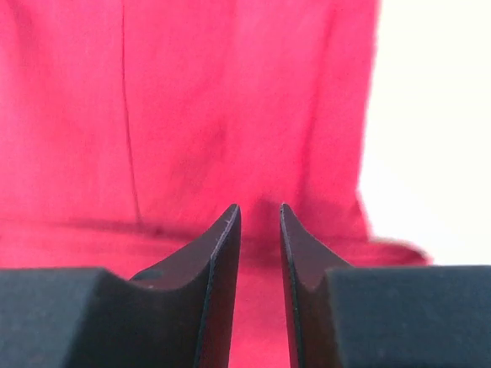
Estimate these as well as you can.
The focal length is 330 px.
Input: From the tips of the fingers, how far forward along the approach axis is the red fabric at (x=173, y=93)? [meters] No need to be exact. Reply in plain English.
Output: Moving straight along its axis, the tool tip reaches the level of the red fabric at (x=173, y=93) after 0.07 meters.
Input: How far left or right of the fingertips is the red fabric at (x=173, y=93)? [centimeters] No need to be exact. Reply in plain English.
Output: I need to move sideways to line up with the red fabric at (x=173, y=93), and the move is 5 centimeters left.
